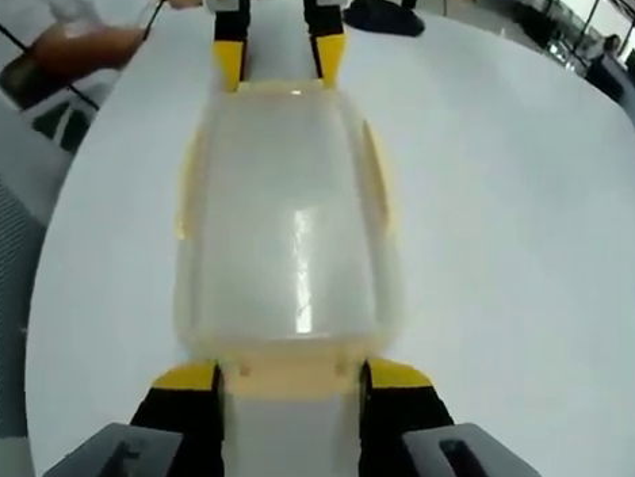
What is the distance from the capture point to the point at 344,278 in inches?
5.32

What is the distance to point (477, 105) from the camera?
226 millimetres

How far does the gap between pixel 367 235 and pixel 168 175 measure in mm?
129

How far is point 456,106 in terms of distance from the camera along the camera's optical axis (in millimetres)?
219

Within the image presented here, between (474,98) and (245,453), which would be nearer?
(245,453)

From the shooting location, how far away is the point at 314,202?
6.00 inches

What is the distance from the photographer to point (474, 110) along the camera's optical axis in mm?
221

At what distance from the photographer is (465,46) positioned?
11.32 inches

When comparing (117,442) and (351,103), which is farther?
(351,103)

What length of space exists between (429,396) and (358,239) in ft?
0.280

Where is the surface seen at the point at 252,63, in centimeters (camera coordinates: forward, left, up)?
(22.1, 5.6, 16.0)

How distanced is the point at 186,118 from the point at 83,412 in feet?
0.707

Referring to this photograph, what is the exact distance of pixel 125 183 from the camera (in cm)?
16.0

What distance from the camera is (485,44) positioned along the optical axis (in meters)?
0.309

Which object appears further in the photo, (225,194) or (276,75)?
(276,75)

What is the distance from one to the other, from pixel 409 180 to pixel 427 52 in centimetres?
20.5

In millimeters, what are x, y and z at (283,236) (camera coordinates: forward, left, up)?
(141, 17, 1)

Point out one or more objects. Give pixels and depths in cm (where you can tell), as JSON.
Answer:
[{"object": "container", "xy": [286, 232], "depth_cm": 14.2}, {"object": "white shirt", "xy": [56, 2]}]
